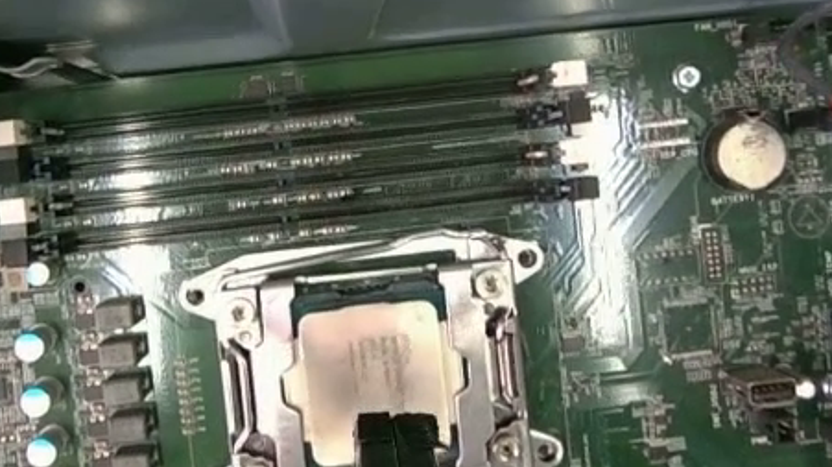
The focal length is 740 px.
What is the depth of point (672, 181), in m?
0.211
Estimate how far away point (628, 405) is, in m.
0.210
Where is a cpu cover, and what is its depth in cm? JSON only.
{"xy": [244, 364], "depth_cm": 20.1}
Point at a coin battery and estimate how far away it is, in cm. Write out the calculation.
Position in the image: (744, 154)
Edge pixels: (703, 153), (786, 153)
Apparent size = 786 − 703 = 83 px
Physical size ≈ 2.3 cm
Distance from the camera = focal length × physical size / apparent size = 740 × 2.3 / 83 = 20.5 cm
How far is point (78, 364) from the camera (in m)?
0.204
